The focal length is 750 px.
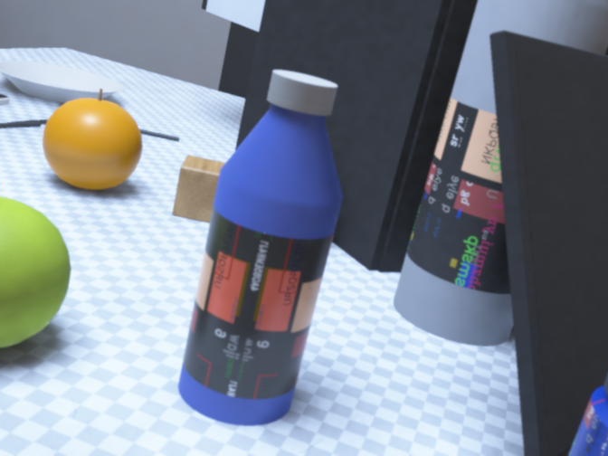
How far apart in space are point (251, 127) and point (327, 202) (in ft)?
1.542

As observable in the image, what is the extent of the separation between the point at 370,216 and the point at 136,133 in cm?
20.7

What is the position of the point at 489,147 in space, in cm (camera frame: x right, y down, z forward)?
(11.7, -5.1, 47.6)

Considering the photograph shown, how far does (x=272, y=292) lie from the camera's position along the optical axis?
34.2cm

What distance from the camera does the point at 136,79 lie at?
3.980ft

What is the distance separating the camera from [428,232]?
51.3 cm

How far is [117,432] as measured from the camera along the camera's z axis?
1.107 ft

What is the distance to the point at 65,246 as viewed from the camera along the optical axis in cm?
38.3

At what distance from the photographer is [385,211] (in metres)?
0.594

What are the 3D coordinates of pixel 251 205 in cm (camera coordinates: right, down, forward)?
(-2.3, -1.0, 33.1)

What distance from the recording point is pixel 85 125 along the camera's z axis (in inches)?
23.79

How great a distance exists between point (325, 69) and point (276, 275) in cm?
37.5

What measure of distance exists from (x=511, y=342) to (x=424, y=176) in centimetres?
14.6

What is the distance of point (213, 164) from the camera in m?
0.644

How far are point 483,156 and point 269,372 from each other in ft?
0.695

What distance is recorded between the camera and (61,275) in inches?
14.59

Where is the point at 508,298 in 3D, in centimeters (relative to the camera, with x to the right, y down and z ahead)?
(13.9, 4.8, 50.9)
